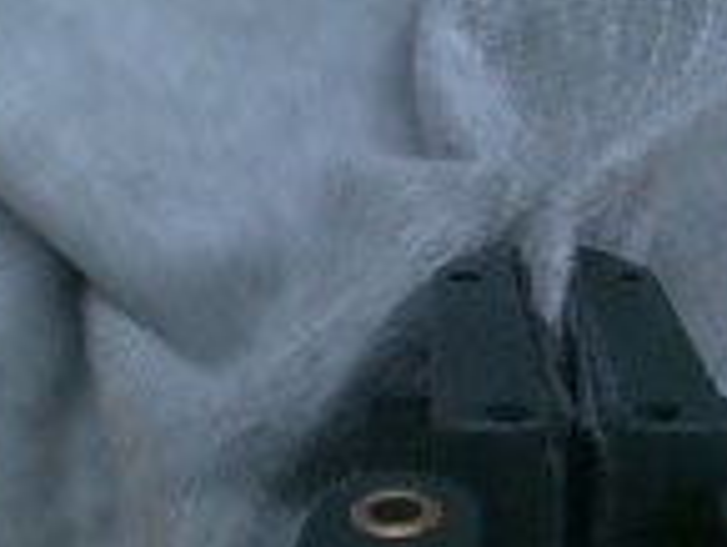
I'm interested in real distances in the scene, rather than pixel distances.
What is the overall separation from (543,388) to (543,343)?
1.4 centimetres

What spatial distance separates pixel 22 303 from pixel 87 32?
0.132ft

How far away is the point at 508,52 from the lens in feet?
0.442

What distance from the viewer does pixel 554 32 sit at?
135 mm

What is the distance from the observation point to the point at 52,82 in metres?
0.126

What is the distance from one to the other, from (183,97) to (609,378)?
0.235ft

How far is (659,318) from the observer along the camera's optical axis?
92mm

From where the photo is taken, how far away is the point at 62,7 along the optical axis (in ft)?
0.432

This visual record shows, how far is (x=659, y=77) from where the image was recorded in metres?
0.130

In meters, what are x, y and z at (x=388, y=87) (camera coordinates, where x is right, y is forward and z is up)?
(0.003, 0.139, 0.024)

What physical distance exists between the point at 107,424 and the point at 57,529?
1.1cm

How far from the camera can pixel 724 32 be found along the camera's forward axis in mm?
133

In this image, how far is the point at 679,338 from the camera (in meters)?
0.088

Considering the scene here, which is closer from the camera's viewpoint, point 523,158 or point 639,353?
point 639,353

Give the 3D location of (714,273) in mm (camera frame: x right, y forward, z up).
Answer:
(47, 143, 0)

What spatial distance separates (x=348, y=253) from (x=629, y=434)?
49 mm

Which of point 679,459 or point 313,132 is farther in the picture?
point 313,132

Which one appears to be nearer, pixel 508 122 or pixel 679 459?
pixel 679 459

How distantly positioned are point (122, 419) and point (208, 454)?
0.043ft

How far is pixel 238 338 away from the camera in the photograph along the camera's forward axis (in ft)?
0.374

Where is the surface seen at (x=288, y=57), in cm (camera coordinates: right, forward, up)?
(-0.9, 13.6, 2.7)
